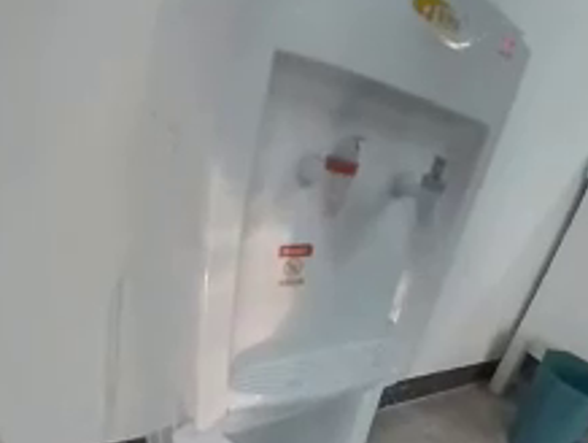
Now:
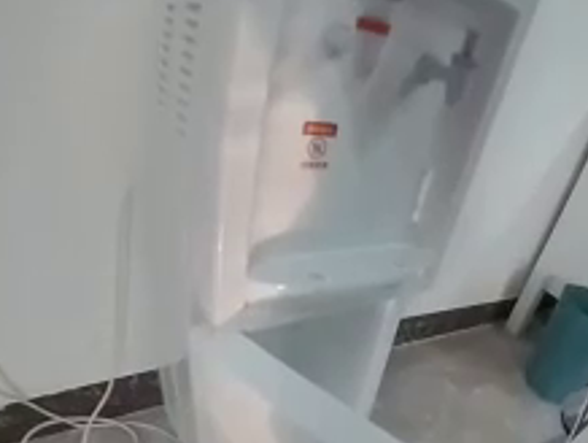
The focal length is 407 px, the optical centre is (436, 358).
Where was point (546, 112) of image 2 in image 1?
[527, 185]
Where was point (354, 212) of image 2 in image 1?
[331, 317]
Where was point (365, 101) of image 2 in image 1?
[338, 224]
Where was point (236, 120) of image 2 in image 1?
[213, 259]
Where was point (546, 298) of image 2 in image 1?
[528, 359]
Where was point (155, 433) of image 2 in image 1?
out of view
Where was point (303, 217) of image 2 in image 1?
[282, 327]
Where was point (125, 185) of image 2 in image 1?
[116, 271]
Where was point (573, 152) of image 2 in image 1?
[554, 221]
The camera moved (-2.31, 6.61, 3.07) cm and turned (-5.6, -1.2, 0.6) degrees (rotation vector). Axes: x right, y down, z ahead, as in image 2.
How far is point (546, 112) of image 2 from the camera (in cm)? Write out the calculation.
In image 1: (527, 185)
Lens distortion: too large to triangulate
Estimated depth ≈ 86.6 cm
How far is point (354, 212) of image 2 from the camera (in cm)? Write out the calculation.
In image 1: (331, 317)
Lens distortion: too large to triangulate
Estimated depth ≈ 41.5 cm
